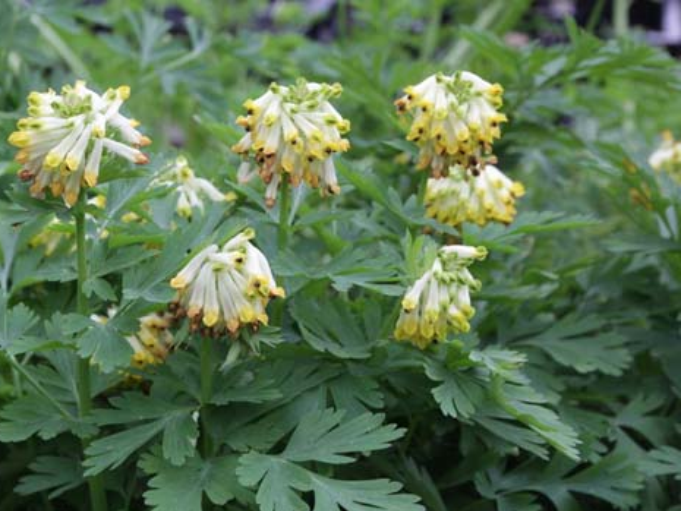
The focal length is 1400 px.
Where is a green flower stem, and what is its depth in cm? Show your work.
Location: (205, 391)
Edges: (204, 457), (205, 337)
Apparent size = sqrt((205 - 204)^2 + (457 - 337)^2) = 120 px
True size ≈ 4.2 cm
Distance = focal length * true size / apparent size = 1400 * 4.2 / 120 = 49.0 cm
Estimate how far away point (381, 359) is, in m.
0.511
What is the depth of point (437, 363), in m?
0.493
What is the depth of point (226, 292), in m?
0.464
